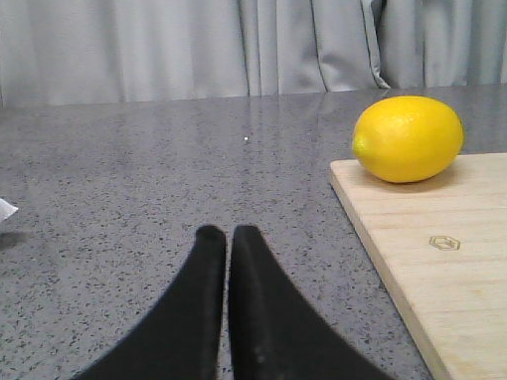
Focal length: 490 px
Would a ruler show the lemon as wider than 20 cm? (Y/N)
N
